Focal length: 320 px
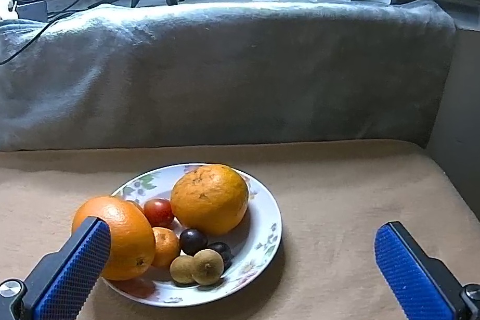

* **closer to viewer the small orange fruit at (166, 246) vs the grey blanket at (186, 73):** The small orange fruit.
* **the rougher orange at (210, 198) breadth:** 72 millimeters.
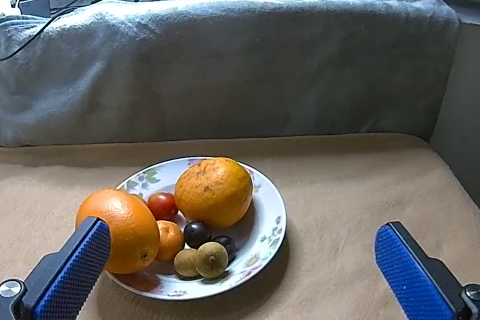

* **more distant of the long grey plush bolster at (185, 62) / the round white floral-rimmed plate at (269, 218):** The long grey plush bolster.
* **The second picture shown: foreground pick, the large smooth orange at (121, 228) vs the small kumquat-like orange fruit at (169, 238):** The large smooth orange.
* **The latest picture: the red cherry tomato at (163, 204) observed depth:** 308 millimeters.
